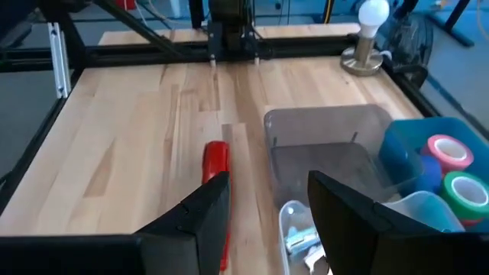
How much reach is still needed along the approach axis to get level with the small metal stapler remover at 299,237?
(1) 14.8 centimetres
(2) 7.5 centimetres
=> 1
Is it an upward or downward move in the gripper's image to point at the green tape roll at 465,191?
(1) down
(2) up
=> 1
Determine if the end effector, advanced 10 centimetres along its pointing direction, would still be short of the blue tray at 409,153.
(1) Yes
(2) No
=> 1
gripper to the pink tape roll at 450,150: go left or go right?
(1) right
(2) left
=> 1
To have my jaws aim straight at the small metal stapler remover at 299,237, which way in my camera view: up or down?
(1) down
(2) up
=> 1
Forward gap along the gripper's pointing direction between gripper tips and the red stapler at 215,163?
(1) 38.4 centimetres
(2) 21.8 centimetres
=> 2
How far is it, along the gripper's heading, from the fingertips to the pink tape roll at 450,150?
(1) 11.8 centimetres
(2) 52.6 centimetres
(3) 25.0 centimetres
(4) 5.6 centimetres
=> 3
Range to the green tape roll at 465,191?
(1) 17.0 centimetres
(2) 33.1 centimetres
=> 2
